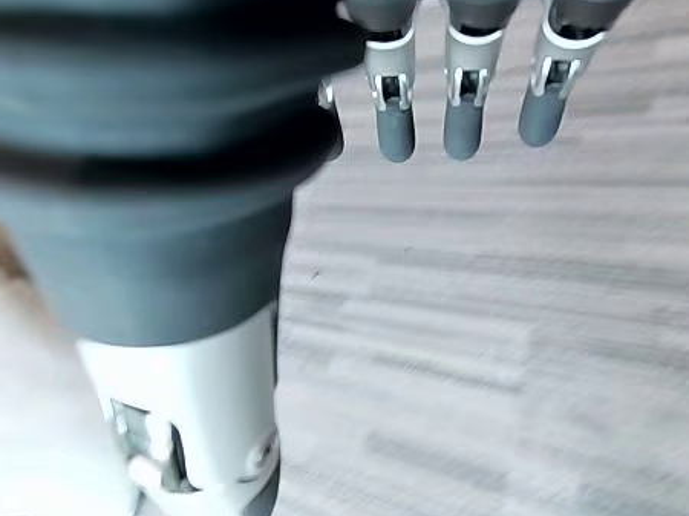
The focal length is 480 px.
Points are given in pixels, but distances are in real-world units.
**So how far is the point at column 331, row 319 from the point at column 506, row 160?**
0.400 m

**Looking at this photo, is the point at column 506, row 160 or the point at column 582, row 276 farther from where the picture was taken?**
The point at column 506, row 160

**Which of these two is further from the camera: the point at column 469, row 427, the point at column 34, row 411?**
The point at column 34, row 411

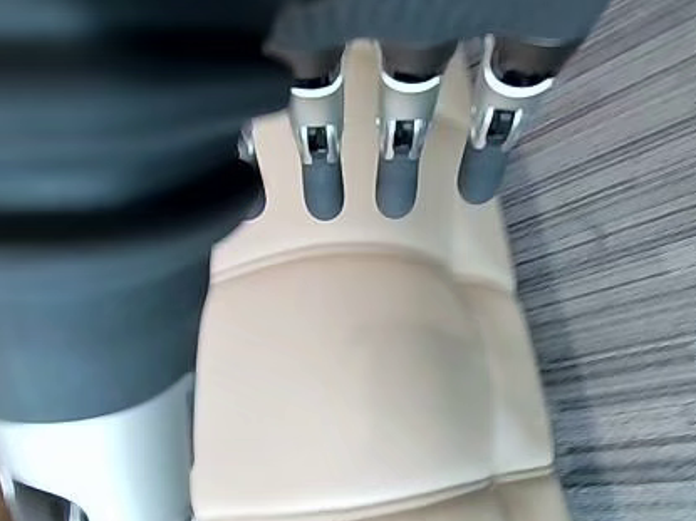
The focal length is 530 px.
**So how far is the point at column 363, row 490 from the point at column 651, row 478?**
0.409 m

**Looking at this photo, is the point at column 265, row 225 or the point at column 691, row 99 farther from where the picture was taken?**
The point at column 691, row 99

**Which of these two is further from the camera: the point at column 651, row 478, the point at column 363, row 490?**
The point at column 651, row 478

